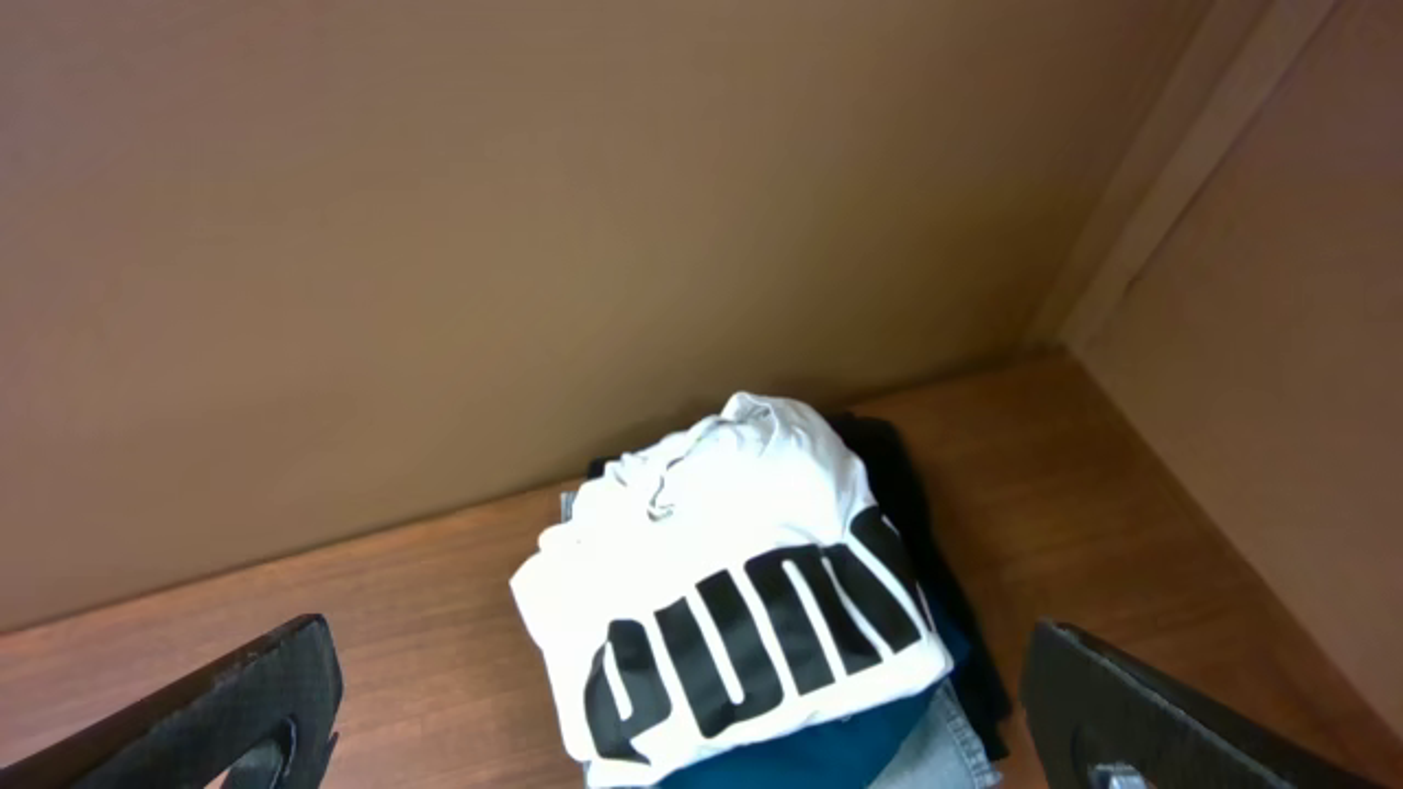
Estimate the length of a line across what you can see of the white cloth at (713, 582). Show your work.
True size ≈ 22.4 cm
Edge pixels: (537, 643), (885, 523)
Size in pixels = √((885 − 537)² + (643 − 523)²) = 368 px
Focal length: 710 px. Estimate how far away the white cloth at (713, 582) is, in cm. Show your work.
Distance from the camera = focal length × true size / size in pixels = 710 × 22.4 / 368 = 43.2 cm
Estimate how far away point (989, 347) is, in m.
0.651
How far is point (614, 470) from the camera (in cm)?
48.8
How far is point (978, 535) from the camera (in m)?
0.565
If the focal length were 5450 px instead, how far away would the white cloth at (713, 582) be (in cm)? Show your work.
Distance from the camera = focal length × true size / size in pixels = 5450 × 22.4 / 368 = 331.7 cm
